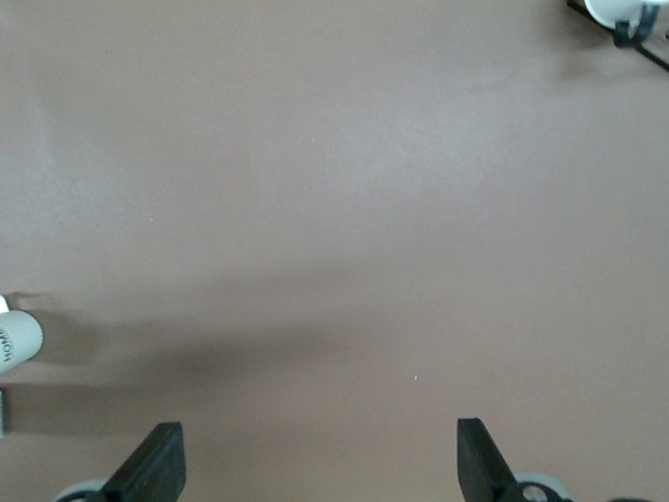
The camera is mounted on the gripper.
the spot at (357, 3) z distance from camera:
611 mm
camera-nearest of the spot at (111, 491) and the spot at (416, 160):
the spot at (111, 491)
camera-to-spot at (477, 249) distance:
638 mm
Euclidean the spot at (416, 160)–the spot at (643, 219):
323 mm
